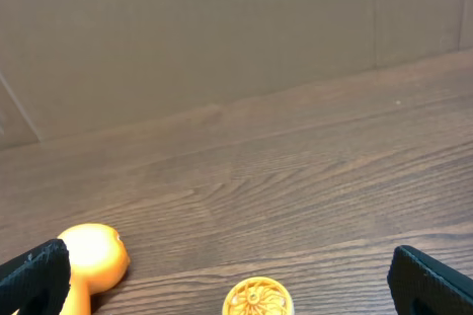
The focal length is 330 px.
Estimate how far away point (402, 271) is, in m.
0.089
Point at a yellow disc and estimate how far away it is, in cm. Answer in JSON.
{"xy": [258, 299], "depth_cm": 23.7}
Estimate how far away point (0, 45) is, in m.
0.554
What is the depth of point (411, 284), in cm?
8.5
